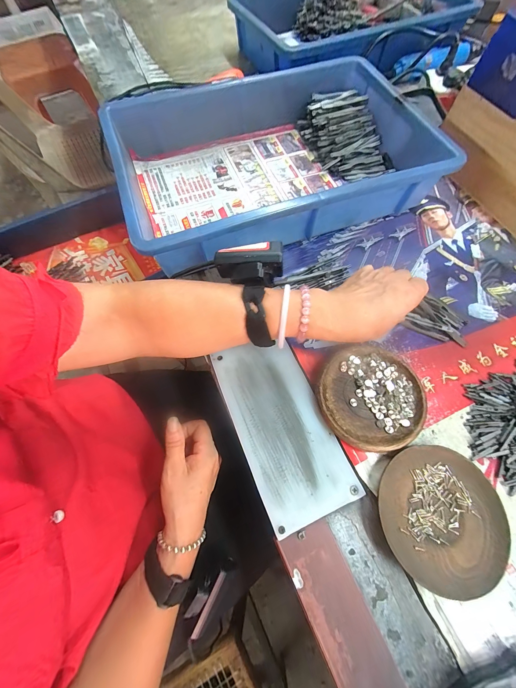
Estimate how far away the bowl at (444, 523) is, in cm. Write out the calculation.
Opposite edges: (446, 447), (446, 599)
Real size ≈ 14.2 cm
Apparent size = 599 - 447 = 152 px
Focal length ≈ 260 px
Depth = focal length × real size / apparent size = 260 × 14.2 / 152 = 24.3 cm
